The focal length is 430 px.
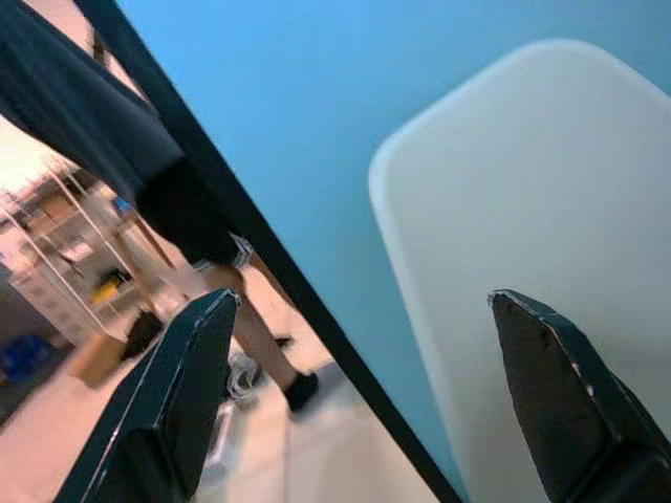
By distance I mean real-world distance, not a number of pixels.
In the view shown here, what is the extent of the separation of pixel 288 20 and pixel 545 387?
33.5 cm

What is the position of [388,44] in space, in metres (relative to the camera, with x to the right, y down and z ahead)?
(0.040, -0.167, 0.346)

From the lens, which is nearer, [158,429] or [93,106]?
[158,429]

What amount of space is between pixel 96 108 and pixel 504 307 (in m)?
0.929

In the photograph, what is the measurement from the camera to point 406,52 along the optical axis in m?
0.348

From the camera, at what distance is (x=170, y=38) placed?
32.7 centimetres

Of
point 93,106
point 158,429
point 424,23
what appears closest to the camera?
point 158,429

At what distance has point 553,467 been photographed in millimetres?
81

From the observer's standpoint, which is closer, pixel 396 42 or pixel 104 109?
pixel 396 42

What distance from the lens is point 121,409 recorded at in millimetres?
69

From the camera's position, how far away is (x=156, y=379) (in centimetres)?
7.4

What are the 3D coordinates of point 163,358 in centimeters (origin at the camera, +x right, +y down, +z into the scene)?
(-3.2, 2.0, 7.7)

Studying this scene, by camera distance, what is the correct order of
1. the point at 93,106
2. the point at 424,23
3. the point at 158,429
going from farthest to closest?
the point at 93,106 → the point at 424,23 → the point at 158,429

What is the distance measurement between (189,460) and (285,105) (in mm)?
314

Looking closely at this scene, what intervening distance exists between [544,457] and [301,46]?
33.5 cm

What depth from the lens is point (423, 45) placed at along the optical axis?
347mm

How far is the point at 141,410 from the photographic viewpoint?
0.225ft

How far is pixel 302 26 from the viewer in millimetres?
337

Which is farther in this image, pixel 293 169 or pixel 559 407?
pixel 293 169

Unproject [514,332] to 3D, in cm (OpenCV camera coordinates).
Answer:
(4.1, 1.9, 10.0)

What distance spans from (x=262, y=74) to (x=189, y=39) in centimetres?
6.1

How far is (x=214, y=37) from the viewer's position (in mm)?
332

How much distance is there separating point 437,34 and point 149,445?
365mm
